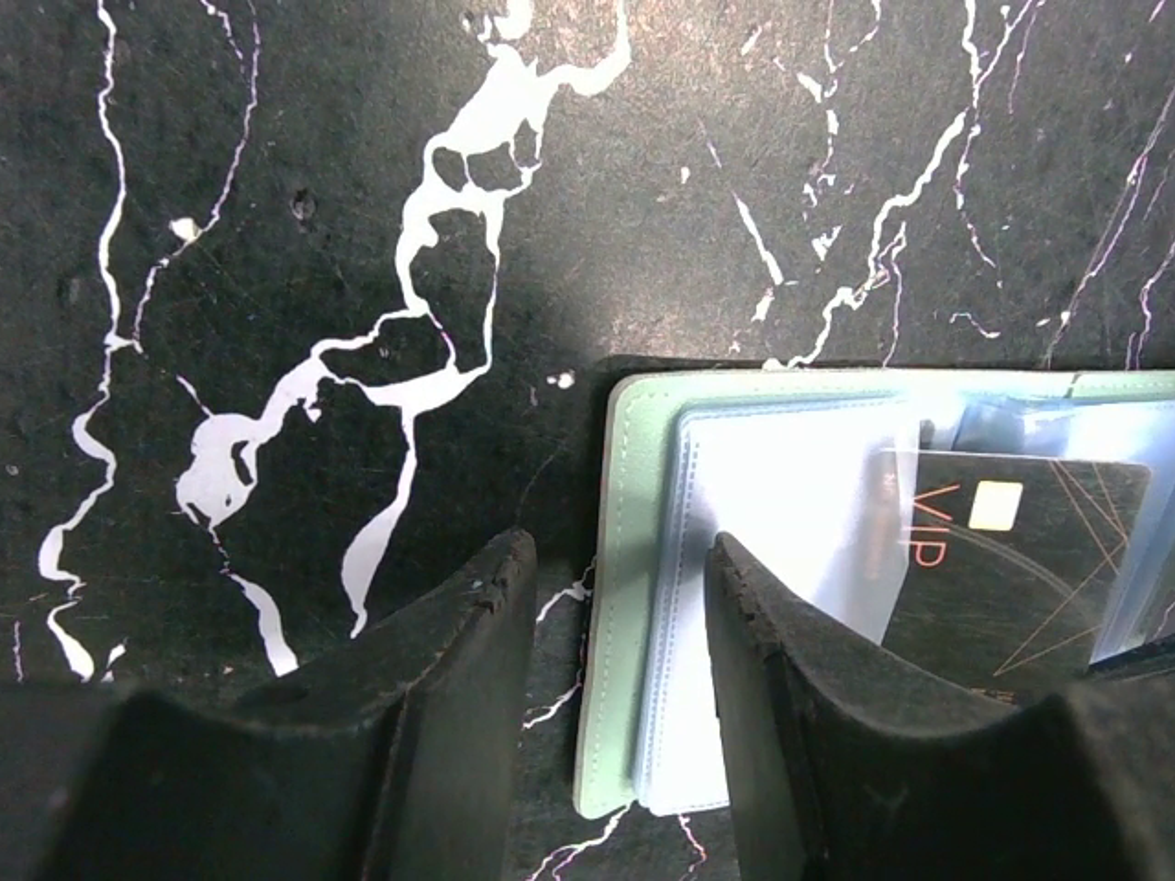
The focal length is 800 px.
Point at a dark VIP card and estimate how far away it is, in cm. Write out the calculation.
Location: (1023, 518)
Edge pixels: (911, 552), (1112, 590)
Size in pixels = sqrt((1112 - 911)^2 + (590 - 552)^2) = 205 px
Real size ≈ 4.4 cm
Depth = focal length * real size / size in pixels = 800 * 4.4 / 205 = 17.2 cm
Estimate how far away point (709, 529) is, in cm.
15.4
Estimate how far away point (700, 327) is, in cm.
14.1
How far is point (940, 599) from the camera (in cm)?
16.8
